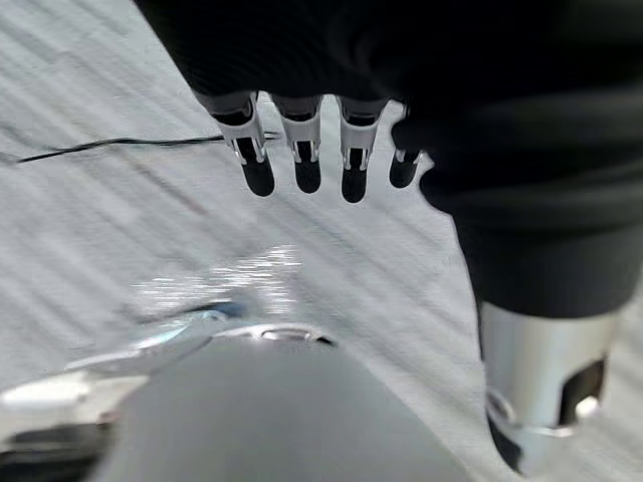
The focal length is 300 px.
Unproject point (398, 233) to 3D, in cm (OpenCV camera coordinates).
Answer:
(14.0, -3.5, 61.9)

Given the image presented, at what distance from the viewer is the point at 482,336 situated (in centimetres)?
8.2

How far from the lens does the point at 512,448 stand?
0.084 metres

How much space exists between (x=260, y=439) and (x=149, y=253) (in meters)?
0.541

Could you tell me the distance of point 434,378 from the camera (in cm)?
58.2

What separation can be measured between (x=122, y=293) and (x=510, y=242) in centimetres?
70.0

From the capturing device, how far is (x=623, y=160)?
0.162 feet

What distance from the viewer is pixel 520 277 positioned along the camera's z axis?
2.55 inches

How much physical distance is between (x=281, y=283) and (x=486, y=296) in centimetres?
54.1

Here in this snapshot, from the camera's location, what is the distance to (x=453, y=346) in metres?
0.592

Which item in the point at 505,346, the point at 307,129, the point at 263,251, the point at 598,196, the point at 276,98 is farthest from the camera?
the point at 263,251

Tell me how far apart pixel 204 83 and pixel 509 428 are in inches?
5.03

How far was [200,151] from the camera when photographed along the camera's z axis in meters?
0.648

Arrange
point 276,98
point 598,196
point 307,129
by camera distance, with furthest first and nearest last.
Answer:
1. point 307,129
2. point 276,98
3. point 598,196

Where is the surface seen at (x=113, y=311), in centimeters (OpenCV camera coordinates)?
(-42.1, 11.9, 59.1)

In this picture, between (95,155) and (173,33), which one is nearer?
(173,33)

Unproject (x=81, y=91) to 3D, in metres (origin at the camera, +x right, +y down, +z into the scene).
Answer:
(-0.554, -0.354, 0.677)

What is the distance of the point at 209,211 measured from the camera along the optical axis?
0.623 meters

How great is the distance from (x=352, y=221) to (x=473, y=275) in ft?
1.797

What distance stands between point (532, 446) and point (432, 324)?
0.545 metres

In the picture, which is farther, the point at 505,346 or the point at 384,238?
the point at 384,238

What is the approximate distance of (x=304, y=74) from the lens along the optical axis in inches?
3.02

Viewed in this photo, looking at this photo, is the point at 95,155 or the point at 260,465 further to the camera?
the point at 95,155
